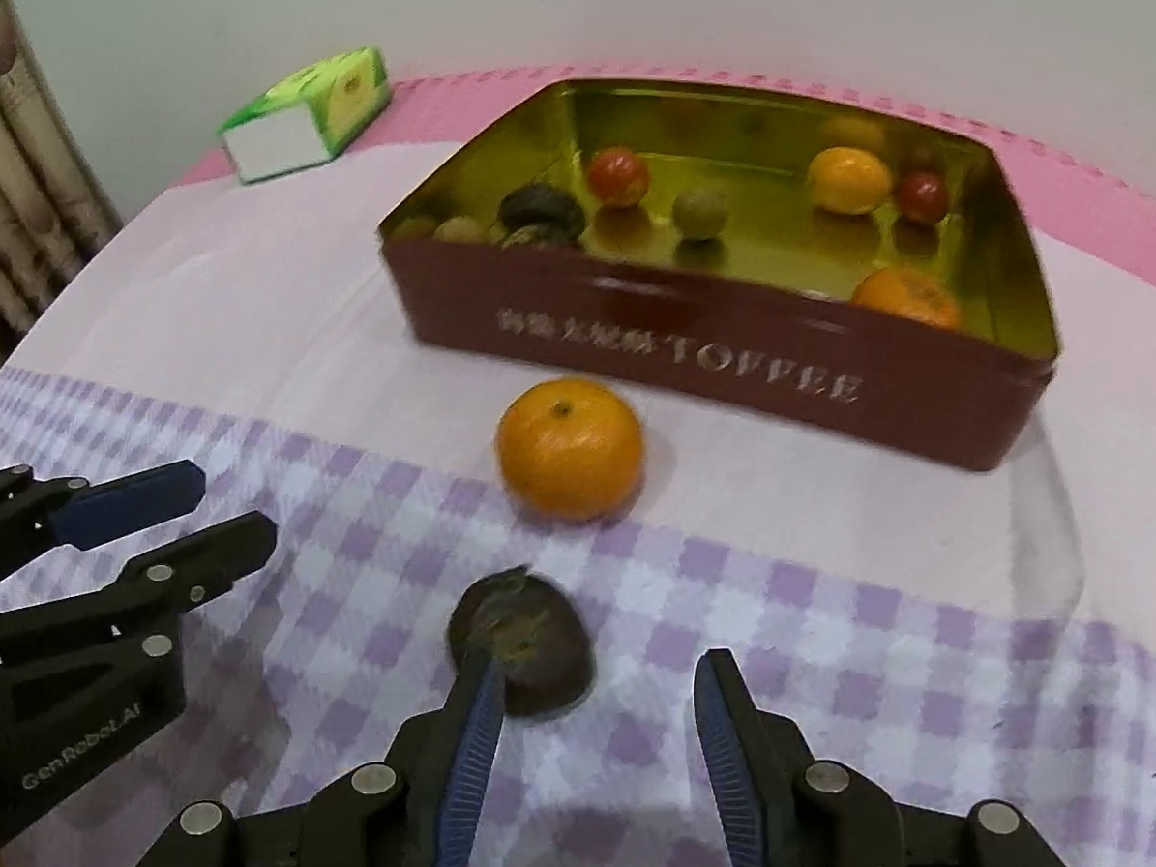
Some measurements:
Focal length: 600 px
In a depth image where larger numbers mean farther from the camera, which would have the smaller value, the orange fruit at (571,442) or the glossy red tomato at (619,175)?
the orange fruit
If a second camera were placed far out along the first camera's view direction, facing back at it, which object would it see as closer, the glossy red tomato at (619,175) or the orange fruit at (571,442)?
the glossy red tomato
